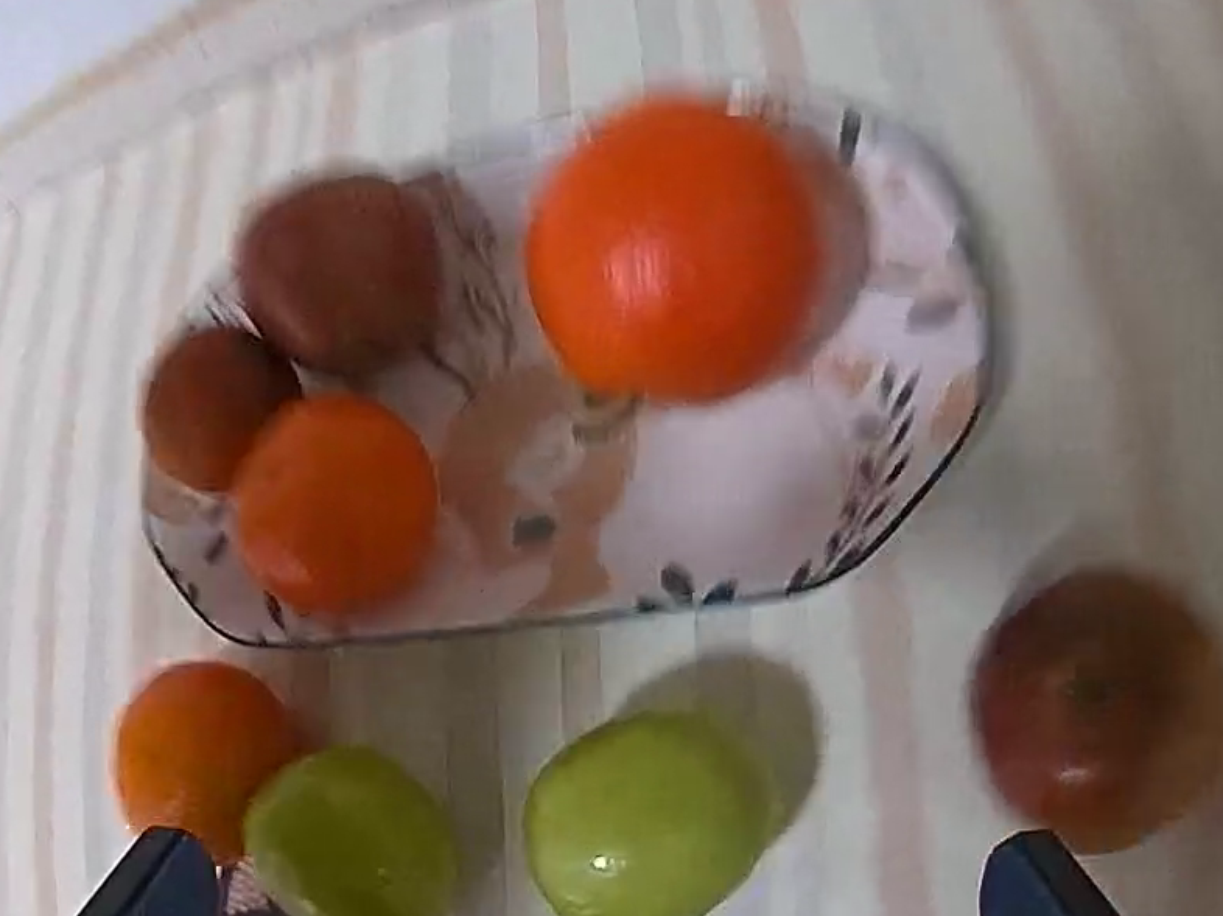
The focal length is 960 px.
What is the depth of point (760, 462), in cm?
26.4
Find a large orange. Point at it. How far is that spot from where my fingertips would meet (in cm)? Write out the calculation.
Where the fingertips would meet: at (602, 832), depth: about 12.9 cm
Large orange: at (676, 229), depth: about 20.9 cm
Forward = object depth - fingertip depth = 20.9 - 12.9 = 8.0 cm
Right of the fingertips: about 1.7 cm
Down from the fingertips: about -11.3 cm
Distance = sqrt(forward^2 + right^2 + down^2) = sqrt(8.0^2 + 1.7^2 + (-11.3)^2) = 13.9 cm
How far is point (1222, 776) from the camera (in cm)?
20.9
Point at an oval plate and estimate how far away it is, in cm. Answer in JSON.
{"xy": [581, 510], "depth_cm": 27.9}
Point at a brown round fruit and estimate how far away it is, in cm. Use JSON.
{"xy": [338, 265], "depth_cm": 26.6}
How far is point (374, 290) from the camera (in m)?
0.271
